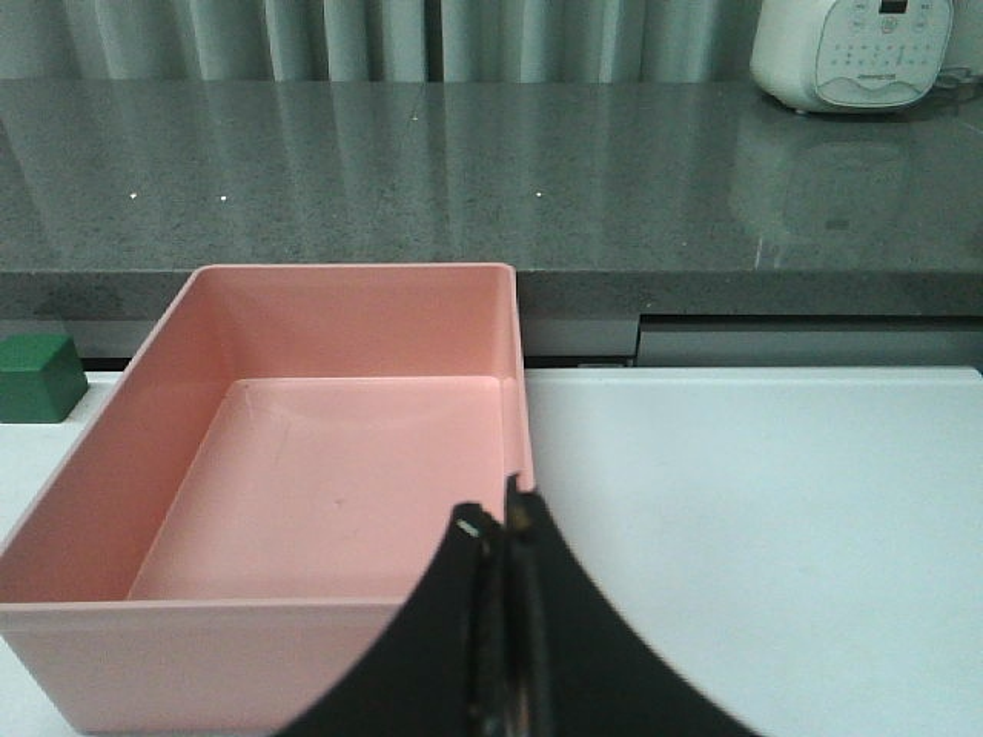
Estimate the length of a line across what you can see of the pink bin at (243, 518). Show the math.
Physical size ≈ 36.8 cm
Edges: (48, 692), (480, 264)
Apparent size = √((480 - 48)² + (692 - 264)²) = 608 px
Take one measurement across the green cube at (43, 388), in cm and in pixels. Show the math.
Physical size ≈ 6.5 cm
Edges: (43, 335), (43, 421)
Apparent size = 421 - 335 = 86 px
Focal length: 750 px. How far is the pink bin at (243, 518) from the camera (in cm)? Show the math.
Depth = focal length × physical size / apparent size = 750 × 36.8 / 608 = 45.4 cm
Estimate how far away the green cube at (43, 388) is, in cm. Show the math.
Depth = focal length × physical size / apparent size = 750 × 6.5 / 86 = 56.7 cm
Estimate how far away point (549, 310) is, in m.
0.612
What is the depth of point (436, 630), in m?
0.079
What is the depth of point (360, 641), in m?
0.327
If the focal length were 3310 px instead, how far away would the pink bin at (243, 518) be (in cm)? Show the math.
Depth = focal length × physical size / apparent size = 3310 × 36.8 / 608 = 200.3 cm
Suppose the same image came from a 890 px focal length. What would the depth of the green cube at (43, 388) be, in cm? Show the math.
Depth = focal length × physical size / apparent size = 890 × 6.5 / 86 = 67.3 cm
